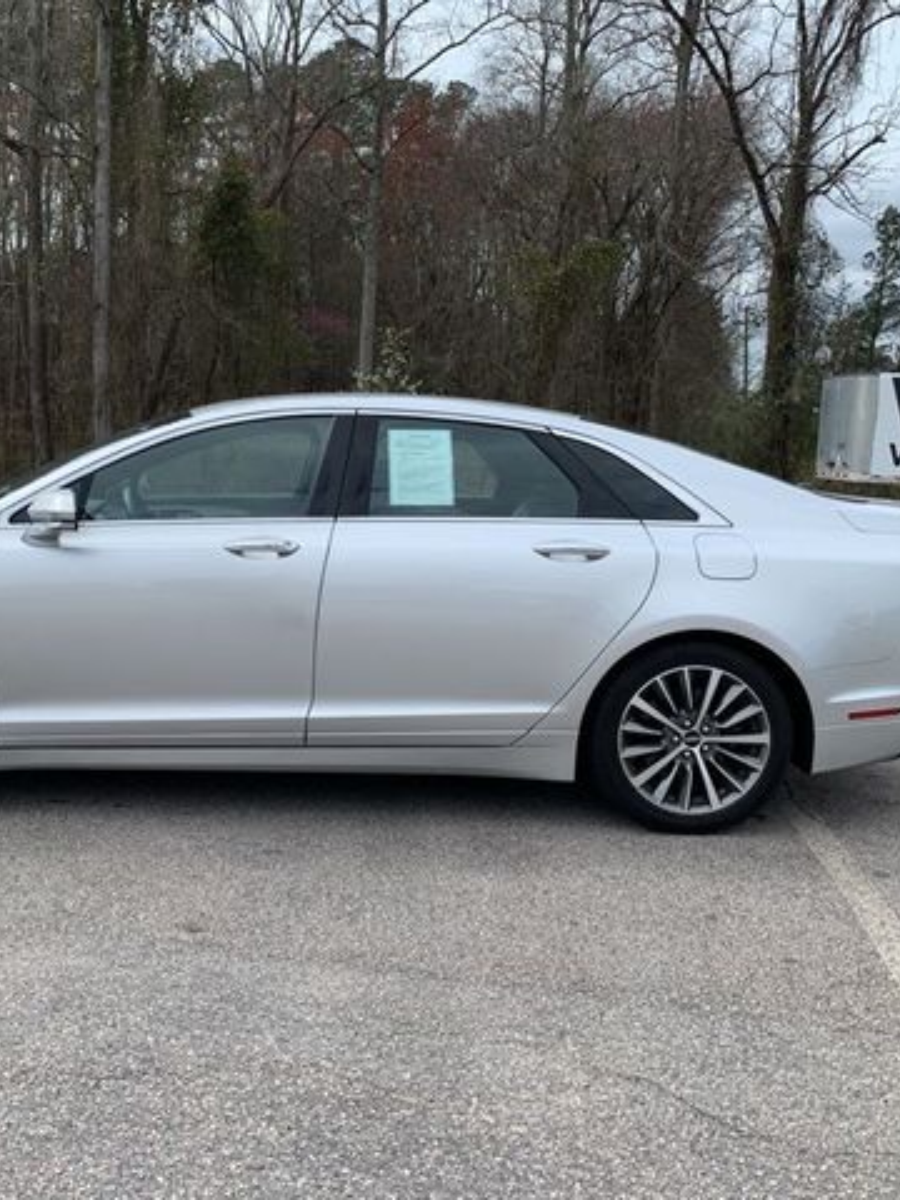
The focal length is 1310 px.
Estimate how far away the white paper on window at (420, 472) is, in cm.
502.3
